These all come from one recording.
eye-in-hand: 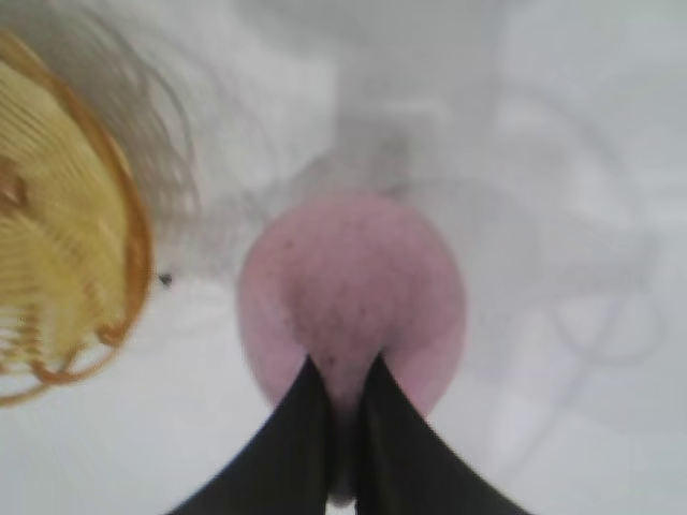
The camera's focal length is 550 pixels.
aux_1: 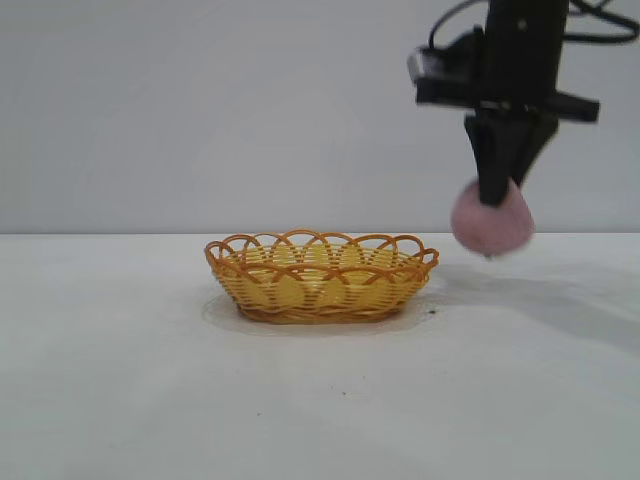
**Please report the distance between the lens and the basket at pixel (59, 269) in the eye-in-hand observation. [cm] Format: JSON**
{"estimate_cm": 17.3}

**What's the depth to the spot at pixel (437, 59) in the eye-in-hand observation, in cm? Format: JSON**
{"estimate_cm": 15.1}

